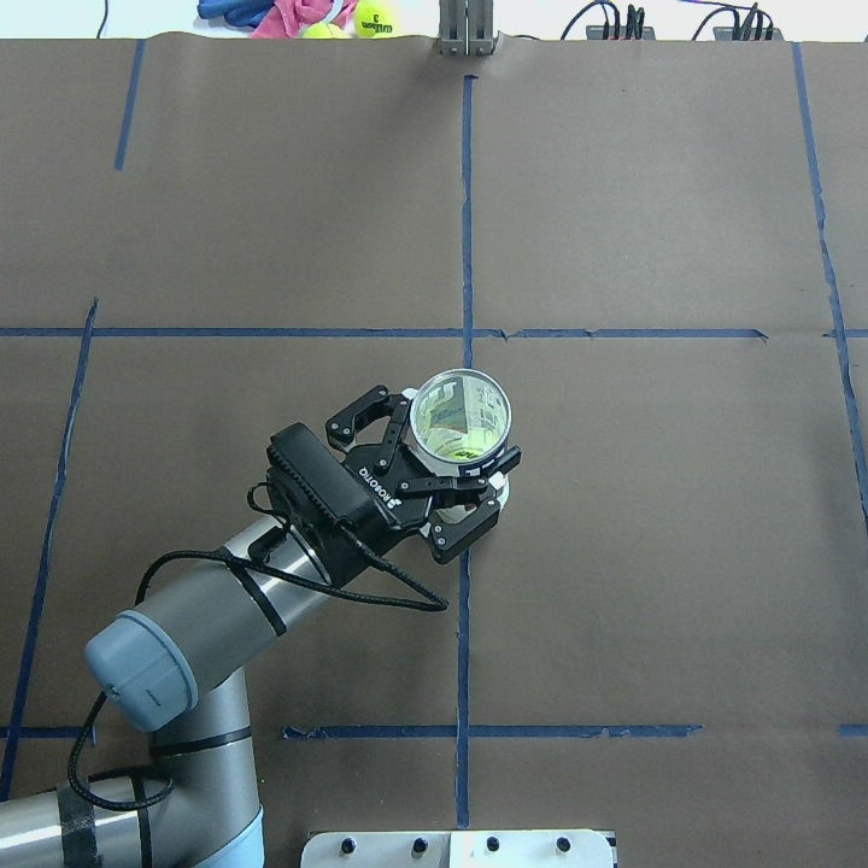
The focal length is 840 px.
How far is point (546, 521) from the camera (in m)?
0.826
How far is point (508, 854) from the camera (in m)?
0.705
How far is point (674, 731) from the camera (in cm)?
75.9
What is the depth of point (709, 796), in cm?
73.8
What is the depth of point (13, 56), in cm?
102.6
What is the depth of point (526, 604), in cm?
79.8
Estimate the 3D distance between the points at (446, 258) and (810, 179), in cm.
43.2
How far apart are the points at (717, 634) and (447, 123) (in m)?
0.645
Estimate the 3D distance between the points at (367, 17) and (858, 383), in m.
0.781
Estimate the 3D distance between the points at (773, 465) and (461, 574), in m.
0.334
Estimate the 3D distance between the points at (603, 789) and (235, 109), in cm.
84.0
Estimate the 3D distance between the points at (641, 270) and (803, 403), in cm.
22.3
